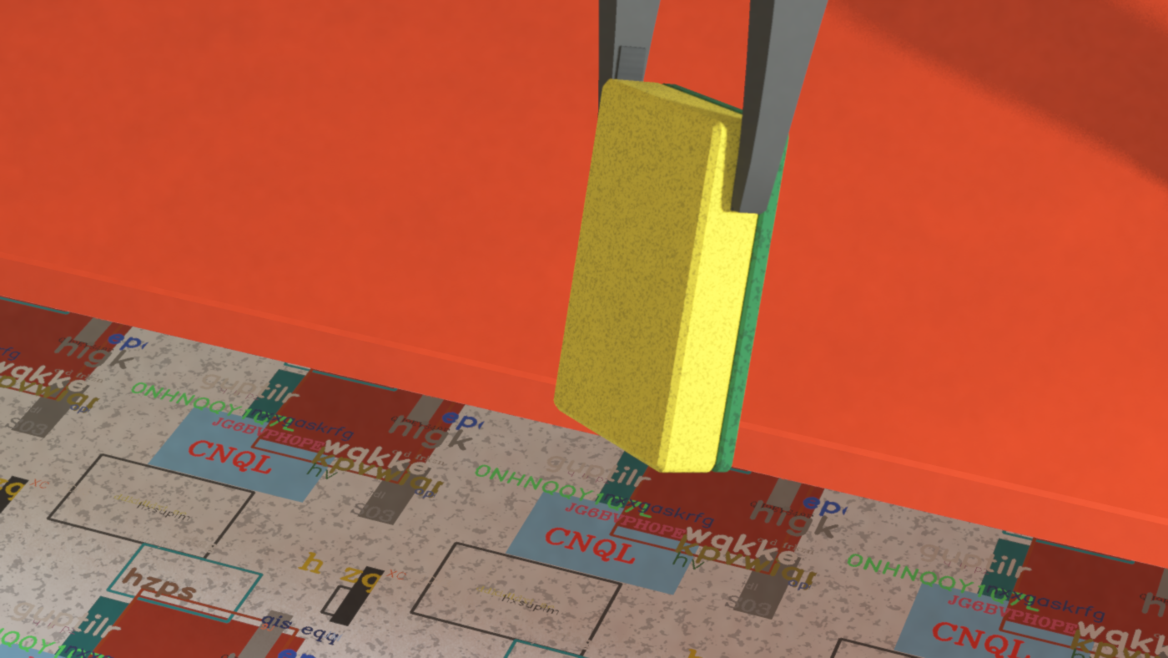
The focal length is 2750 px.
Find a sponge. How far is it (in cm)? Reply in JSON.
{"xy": [664, 280], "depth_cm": 86.1}
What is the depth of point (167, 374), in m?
2.444
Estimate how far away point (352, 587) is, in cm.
221.1
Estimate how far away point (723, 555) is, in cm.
224.6
